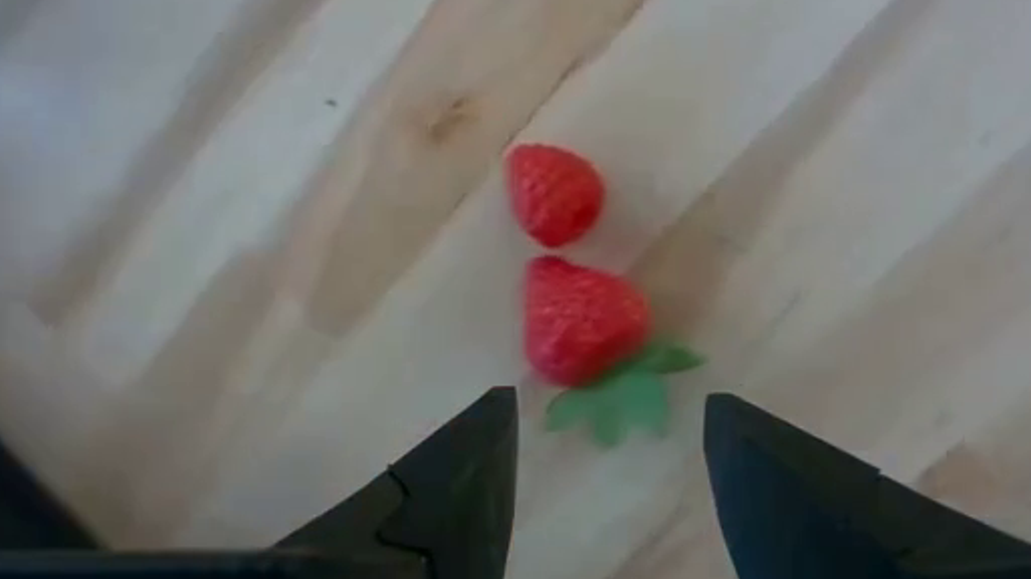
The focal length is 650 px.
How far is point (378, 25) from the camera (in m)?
0.176
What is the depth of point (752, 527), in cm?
8.6
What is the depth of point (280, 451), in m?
0.200
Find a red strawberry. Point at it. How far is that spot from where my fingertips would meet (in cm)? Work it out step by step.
Where the fingertips would meet: at (612, 417), depth ≈ 11.0 cm
Red strawberry: at (553, 177), depth ≈ 15.7 cm
Forward = object depth - fingertip depth = 15.7 - 11.0 = 4.7 cm
Right of the fingertips ≈ -1.0 cm
Down from the fingertips ≈ -4.9 cm
Total distance = √(forward² + right² + down²) = √(4.7² + (-1.0)² + (-4.9)²) = 6.9 cm
